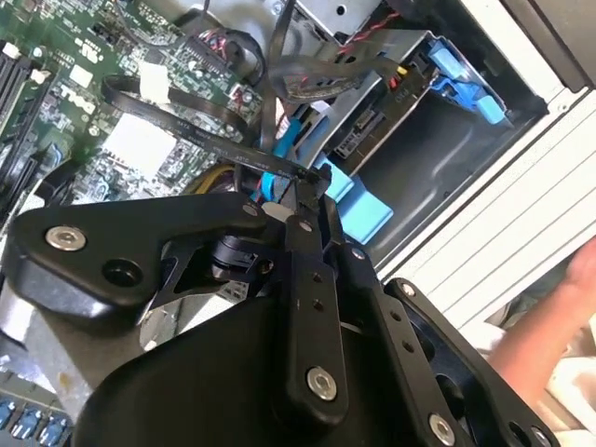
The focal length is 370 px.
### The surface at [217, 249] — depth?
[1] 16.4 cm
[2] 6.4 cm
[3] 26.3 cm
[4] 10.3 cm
[4] 10.3 cm

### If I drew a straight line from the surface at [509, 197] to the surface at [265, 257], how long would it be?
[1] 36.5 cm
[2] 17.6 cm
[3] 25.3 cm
[1] 36.5 cm

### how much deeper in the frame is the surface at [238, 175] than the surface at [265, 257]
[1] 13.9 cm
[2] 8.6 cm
[1] 13.9 cm

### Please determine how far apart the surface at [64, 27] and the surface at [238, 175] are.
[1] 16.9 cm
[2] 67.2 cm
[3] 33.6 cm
[1] 16.9 cm

